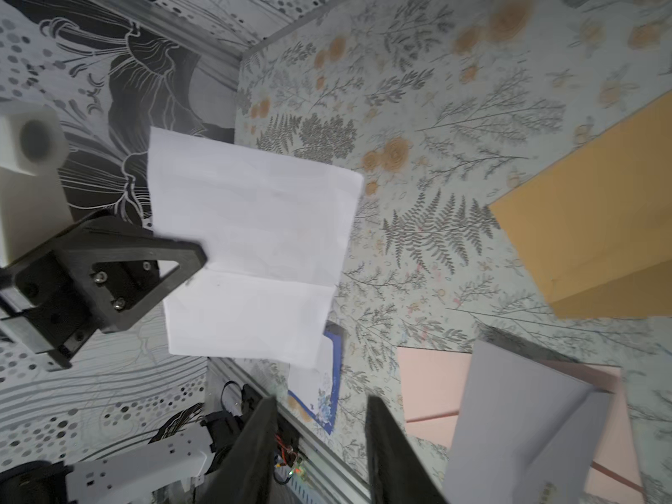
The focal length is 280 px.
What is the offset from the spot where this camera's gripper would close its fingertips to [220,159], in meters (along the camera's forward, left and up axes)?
(0.068, 0.064, 0.101)

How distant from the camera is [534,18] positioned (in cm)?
30.0

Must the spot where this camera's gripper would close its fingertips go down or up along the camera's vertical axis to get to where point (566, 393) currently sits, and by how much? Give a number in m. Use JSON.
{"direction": "down", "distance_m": 0.072}

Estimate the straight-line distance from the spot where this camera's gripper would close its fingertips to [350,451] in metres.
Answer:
0.450

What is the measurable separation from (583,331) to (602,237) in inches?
3.26

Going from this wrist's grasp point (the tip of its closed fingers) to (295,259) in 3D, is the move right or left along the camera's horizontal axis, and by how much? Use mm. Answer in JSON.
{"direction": "left", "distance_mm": 24}

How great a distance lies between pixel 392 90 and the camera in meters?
0.408

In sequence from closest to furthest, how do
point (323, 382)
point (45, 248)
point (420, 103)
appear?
1. point (45, 248)
2. point (420, 103)
3. point (323, 382)

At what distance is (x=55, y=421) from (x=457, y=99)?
944 millimetres

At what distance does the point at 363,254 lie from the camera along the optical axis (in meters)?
0.445

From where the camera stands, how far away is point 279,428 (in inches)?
22.61

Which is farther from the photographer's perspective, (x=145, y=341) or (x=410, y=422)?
(x=145, y=341)

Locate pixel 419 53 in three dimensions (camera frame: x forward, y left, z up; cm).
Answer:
(38.2, -11.0, 24.6)

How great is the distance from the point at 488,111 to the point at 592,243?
165 millimetres

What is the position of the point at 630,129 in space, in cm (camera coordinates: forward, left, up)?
(25.6, -25.2, 9.8)

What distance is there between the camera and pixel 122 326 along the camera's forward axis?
186mm

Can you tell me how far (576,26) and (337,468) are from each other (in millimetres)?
622

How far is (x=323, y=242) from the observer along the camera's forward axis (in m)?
0.191

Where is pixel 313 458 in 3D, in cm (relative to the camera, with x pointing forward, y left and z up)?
(51.8, 4.3, -35.5)

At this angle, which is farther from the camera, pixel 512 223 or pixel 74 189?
pixel 74 189

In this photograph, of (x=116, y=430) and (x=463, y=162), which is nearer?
(x=463, y=162)

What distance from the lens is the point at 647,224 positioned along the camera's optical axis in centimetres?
25.1

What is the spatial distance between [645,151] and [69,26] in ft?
2.829

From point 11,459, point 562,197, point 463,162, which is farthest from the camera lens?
point 11,459

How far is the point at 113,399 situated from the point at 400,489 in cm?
86.2

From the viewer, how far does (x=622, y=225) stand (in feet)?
0.853

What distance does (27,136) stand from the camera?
143 mm
